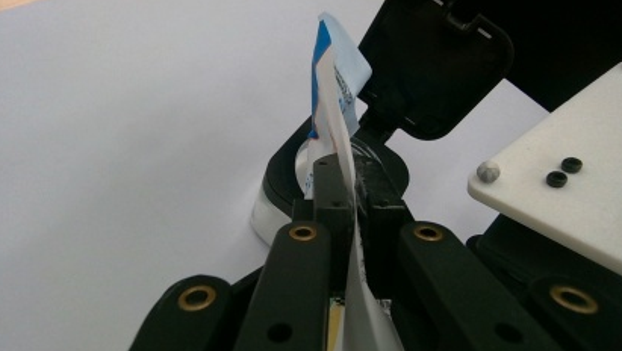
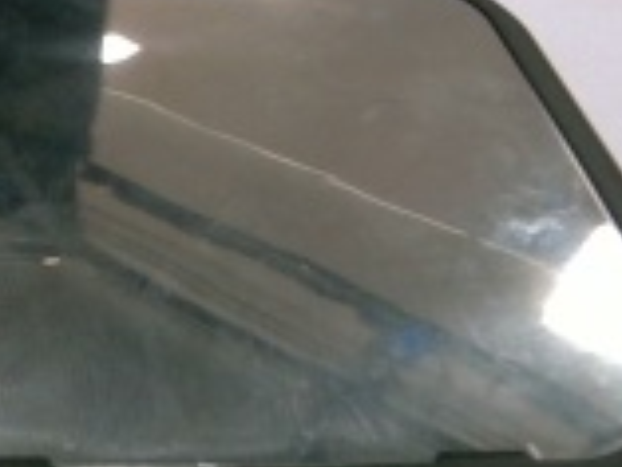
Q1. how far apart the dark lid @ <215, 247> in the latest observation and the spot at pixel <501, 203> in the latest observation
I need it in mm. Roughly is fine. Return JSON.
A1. {"value_mm": 27}

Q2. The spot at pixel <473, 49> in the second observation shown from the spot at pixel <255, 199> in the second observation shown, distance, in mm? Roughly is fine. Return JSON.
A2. {"value_mm": 34}

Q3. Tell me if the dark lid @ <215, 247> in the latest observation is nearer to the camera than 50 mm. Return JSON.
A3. {"value": false}

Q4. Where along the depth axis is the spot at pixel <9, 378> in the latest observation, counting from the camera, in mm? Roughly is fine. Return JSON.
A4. {"value_mm": 62}

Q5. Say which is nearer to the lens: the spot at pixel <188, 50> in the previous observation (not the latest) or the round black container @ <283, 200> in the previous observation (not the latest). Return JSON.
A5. {"value": "round black container @ <283, 200> in the previous observation (not the latest)"}

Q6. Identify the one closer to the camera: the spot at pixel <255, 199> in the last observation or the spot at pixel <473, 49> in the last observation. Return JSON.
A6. {"value": "spot at pixel <255, 199> in the last observation"}

